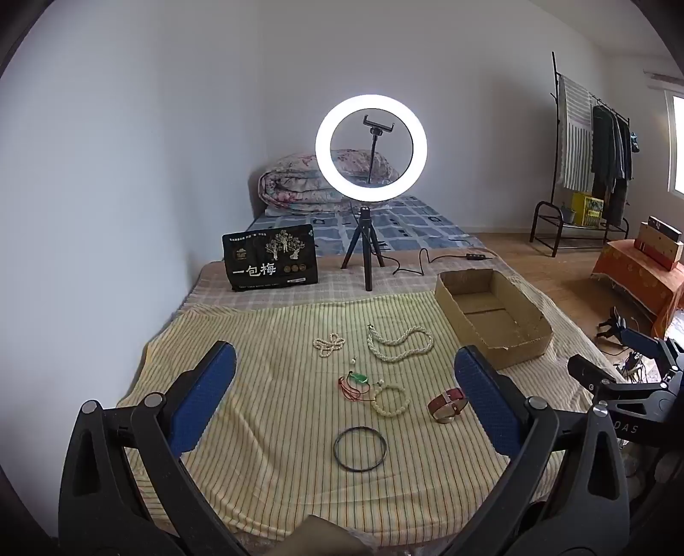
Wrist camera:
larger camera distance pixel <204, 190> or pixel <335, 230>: Pixel <335, 230>
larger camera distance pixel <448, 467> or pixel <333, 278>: Pixel <333, 278>
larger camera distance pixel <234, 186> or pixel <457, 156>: Pixel <457, 156>
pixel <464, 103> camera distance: 1523 mm
